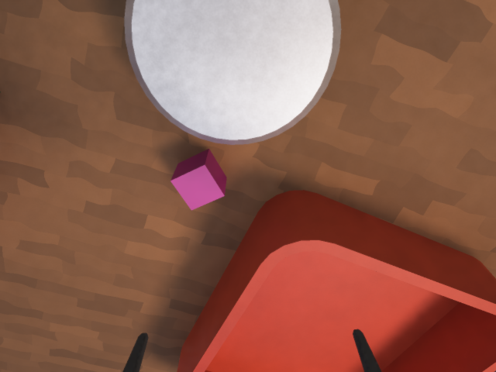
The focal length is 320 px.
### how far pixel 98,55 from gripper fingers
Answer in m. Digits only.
0.146

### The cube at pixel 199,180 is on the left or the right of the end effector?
left

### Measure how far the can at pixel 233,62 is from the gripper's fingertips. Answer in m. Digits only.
0.104

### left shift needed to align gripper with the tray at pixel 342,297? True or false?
false

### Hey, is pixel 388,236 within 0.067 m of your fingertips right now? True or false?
false

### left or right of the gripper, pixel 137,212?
left

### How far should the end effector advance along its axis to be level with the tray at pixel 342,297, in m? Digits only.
0.091

